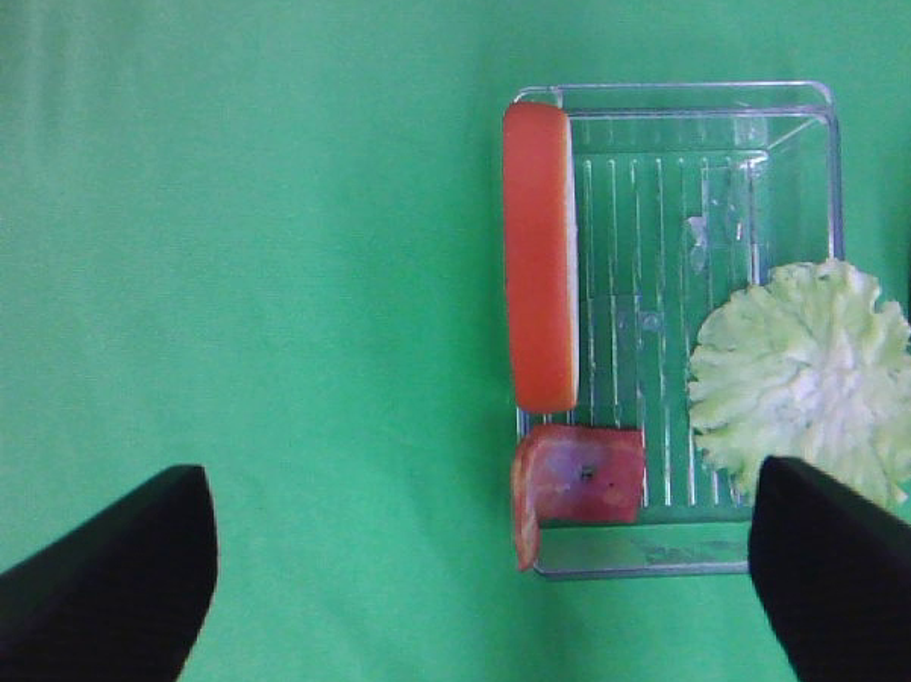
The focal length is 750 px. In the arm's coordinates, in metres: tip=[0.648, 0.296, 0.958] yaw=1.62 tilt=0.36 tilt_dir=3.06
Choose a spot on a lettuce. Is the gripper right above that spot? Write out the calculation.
Lettuce: at (807, 373)
Where the gripper would land: (447, 384)
Error right in the picture ≈ 0.152 m
Error up in the picture ≈ 0.011 m
Picture right, in the arm's axes = (cos(yaw), sin(yaw)) = (cos(1.62), sin(1.62)) = (-0.049, 0.999)
Picture up, in the arm's axes = (-sin(yaw), cos(yaw)) = (-0.999, -0.049)
Move = error right × picture right + error up × picture up = 0.152 × (-0.049, 0.999) + 0.011 × (-0.999, -0.049) = (-0.018, 0.151) m
Target = tip + move = (0.648, 0.296) + (-0.018, 0.151) = (0.630, 0.447) m
Length of the move = √((-0.018)² + 0.151²) = 0.152 m
Lined up (within 0.02 m)? 0.152 ≥ 0.02, so no
